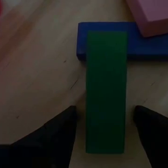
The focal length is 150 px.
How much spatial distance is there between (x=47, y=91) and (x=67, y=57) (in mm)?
31

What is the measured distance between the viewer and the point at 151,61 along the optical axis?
11.3 cm

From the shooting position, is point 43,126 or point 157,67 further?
point 157,67

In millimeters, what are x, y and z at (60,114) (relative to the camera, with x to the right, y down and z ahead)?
(-13, 18, 88)

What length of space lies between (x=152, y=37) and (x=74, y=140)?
86 mm

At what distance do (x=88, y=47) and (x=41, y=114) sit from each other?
0.063 metres

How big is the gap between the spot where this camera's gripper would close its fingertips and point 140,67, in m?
0.043

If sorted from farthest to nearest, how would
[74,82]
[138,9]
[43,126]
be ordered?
1. [74,82]
2. [138,9]
3. [43,126]

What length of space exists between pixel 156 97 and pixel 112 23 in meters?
0.063

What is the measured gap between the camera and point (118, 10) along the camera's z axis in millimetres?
122

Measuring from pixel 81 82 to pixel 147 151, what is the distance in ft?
0.211

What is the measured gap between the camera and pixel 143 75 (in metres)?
0.114

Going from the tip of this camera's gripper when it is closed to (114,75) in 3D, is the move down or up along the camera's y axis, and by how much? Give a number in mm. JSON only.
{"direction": "up", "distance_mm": 25}

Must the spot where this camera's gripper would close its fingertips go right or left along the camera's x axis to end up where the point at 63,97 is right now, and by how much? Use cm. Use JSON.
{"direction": "left", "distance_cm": 3.2}

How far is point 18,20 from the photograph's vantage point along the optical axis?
13.0 centimetres

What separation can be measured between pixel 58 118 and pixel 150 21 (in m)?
0.077

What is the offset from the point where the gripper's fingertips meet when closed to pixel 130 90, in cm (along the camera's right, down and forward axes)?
(1.9, -1.5, 0.5)

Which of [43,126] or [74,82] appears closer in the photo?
[43,126]

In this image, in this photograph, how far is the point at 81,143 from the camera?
0.367 ft

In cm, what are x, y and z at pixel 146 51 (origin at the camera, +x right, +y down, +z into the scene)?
(4.3, -2.2, 10.0)

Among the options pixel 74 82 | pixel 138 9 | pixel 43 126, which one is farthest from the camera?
pixel 74 82

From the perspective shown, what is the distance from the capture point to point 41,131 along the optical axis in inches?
2.65

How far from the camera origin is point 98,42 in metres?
0.090

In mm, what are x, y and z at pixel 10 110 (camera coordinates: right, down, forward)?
(-57, 21, 121)

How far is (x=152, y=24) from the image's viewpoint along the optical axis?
90mm

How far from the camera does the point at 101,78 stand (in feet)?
0.297

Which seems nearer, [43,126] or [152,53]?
[43,126]
